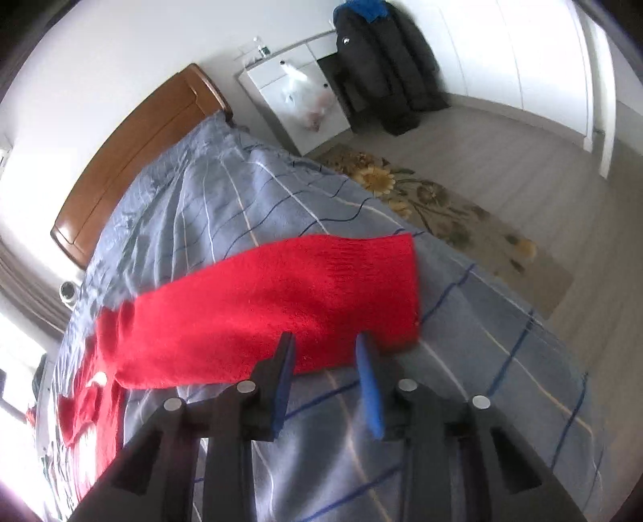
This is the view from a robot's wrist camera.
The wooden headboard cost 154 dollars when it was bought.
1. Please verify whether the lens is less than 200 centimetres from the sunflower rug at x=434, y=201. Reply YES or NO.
YES
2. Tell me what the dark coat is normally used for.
It is worn over other clothes to keep a person warm.
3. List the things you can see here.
There is a bed with a wooden headboard, a red knitted garment, a plaid bedspread, a floral rug, a dark coat, white furniture, a plastic bag and a black gripper with blue on its fingers.
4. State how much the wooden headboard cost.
The wooden headboard cost 154 dollars.
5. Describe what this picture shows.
A gripper is held over a bed with a red knitted garment spread across it, in a bedroom with a floral rug and white furniture.
